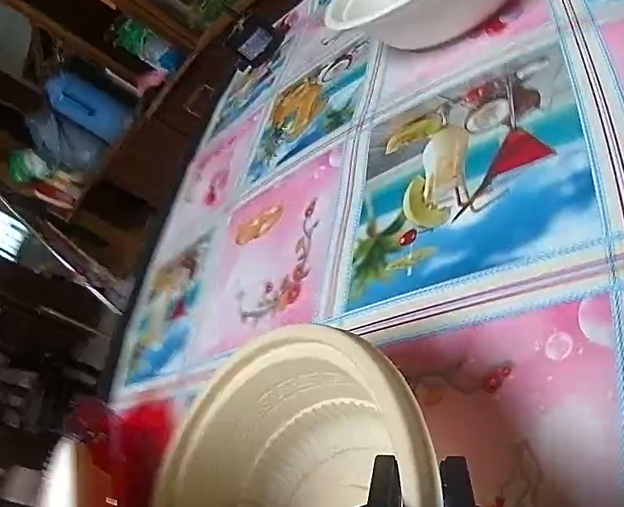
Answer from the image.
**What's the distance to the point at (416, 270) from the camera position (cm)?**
20.7 cm

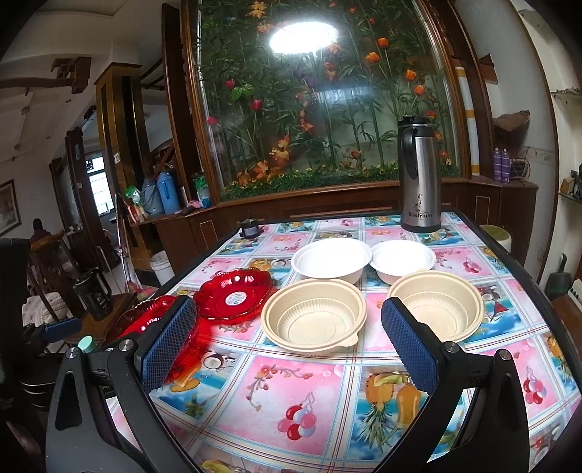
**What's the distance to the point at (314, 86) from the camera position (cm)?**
115.8 cm

